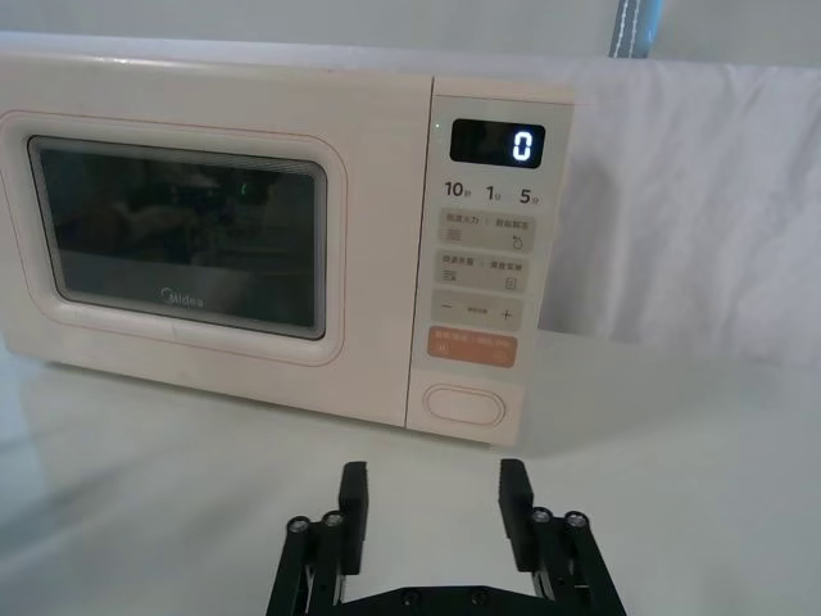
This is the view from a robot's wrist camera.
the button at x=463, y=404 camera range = 35.4 cm
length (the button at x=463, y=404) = 5.7 cm
